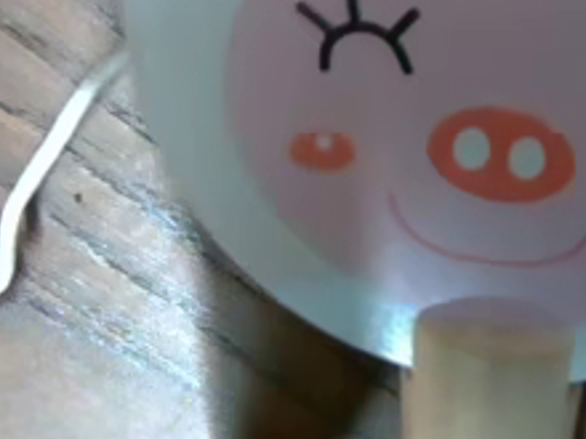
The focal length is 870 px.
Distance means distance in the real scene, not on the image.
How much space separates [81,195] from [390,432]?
0.04m

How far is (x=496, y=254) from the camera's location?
0.06 meters

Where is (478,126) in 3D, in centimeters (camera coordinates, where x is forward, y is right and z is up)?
(5.9, 1.3, 0.7)

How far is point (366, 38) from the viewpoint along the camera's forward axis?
5.9 centimetres

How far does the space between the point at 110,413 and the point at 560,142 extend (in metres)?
0.06

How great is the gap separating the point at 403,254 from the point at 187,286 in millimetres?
25

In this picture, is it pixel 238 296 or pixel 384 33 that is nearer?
pixel 384 33

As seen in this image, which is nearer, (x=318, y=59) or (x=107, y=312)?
(x=318, y=59)

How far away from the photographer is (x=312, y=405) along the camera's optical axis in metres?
0.09

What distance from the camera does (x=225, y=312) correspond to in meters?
0.08

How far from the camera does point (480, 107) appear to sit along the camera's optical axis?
0.192 feet

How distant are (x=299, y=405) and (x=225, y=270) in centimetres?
1.7

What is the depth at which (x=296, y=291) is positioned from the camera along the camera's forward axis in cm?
7.5

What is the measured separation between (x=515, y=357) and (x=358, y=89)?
24mm

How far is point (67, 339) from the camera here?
92 millimetres

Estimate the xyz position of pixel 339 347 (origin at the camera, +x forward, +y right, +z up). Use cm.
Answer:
(8.3, 0.5, -1.2)

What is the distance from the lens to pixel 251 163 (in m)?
0.07

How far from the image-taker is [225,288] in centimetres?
8.3

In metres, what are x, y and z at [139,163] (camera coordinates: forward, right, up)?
(0.078, -0.012, 0.005)
